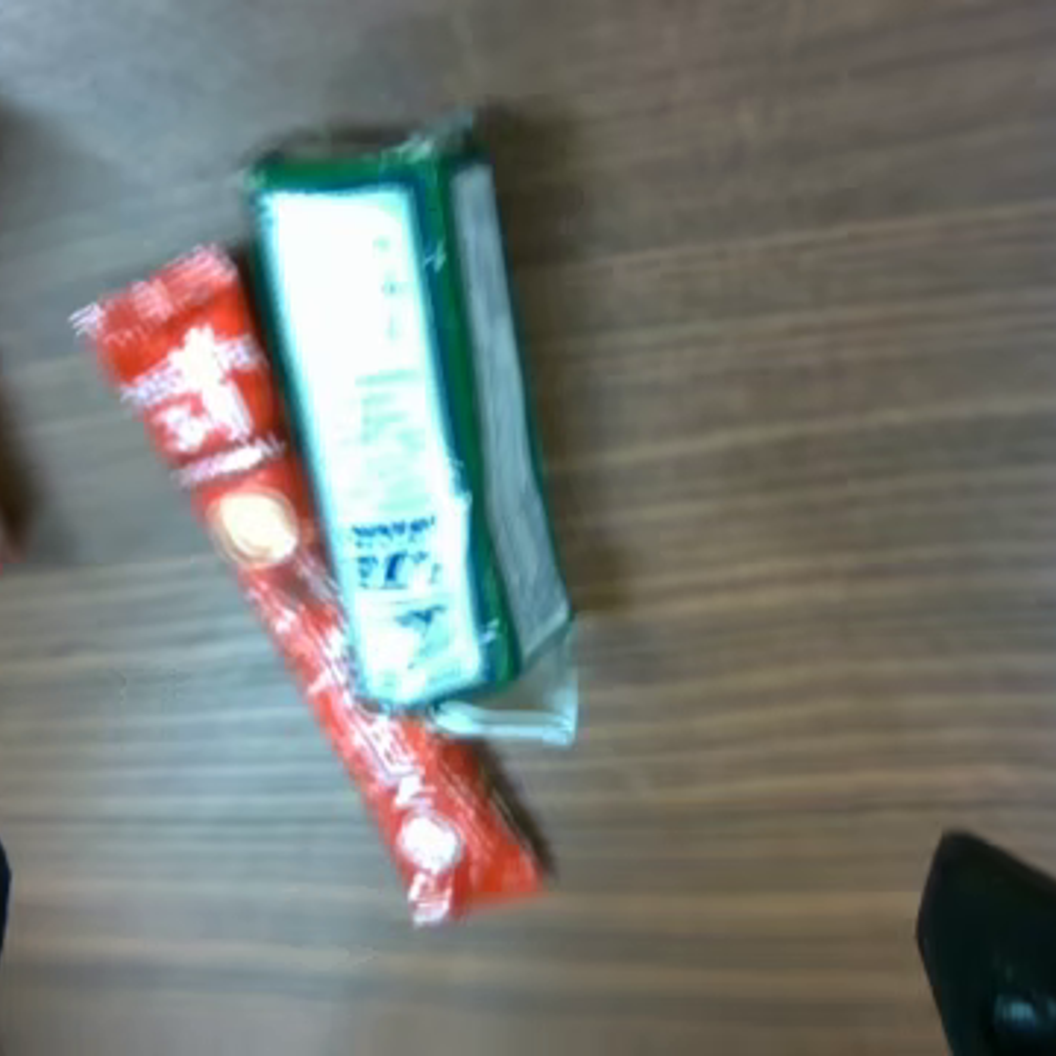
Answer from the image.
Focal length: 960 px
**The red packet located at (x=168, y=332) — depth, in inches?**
That's 6.8in.

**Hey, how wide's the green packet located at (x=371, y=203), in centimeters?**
Looks like 3.8cm.

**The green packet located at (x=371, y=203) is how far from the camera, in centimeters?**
13.5cm, roughly.

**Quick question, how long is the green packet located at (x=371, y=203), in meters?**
That's around 0.106m.

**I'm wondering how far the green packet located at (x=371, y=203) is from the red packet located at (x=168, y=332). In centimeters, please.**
About 5.7cm apart.

